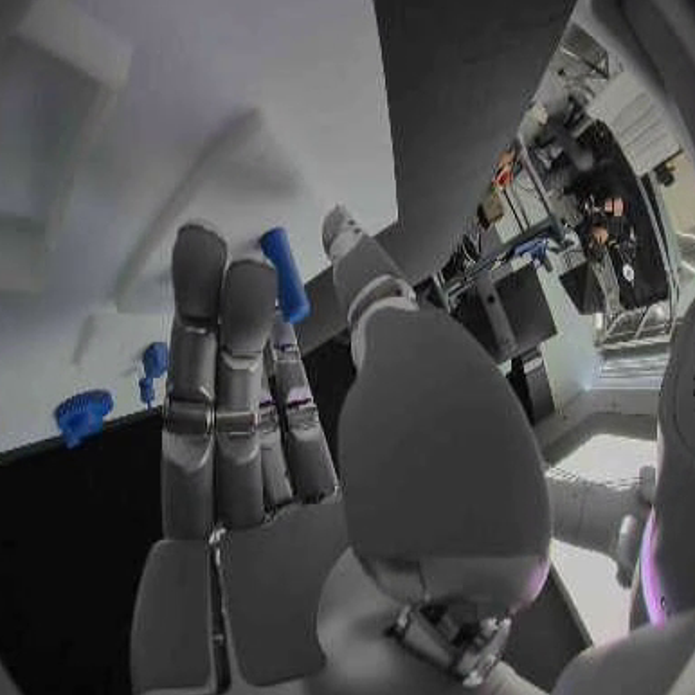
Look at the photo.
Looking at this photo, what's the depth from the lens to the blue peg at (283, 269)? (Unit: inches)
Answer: 4.8 inches.
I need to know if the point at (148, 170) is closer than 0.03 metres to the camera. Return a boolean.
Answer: False
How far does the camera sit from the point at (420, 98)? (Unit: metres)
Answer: Close to 0.097 metres.
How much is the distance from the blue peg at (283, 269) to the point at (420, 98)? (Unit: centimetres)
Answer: Looks like 10.3 centimetres.
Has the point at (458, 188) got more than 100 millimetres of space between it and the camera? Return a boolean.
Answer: True
